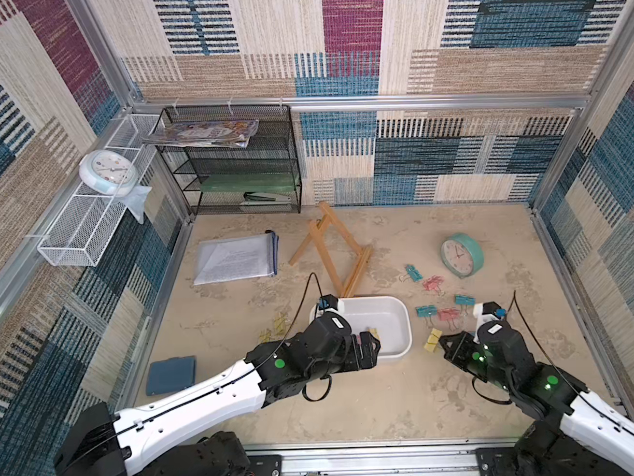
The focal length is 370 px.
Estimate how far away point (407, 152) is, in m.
1.113
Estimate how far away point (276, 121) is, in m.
0.969
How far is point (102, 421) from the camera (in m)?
0.425
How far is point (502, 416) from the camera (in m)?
0.822
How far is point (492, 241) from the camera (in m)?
1.134
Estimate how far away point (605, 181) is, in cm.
93.8
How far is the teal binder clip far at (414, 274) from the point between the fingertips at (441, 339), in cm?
26.6
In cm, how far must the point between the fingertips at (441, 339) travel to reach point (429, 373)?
12.6
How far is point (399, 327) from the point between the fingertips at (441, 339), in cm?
15.4
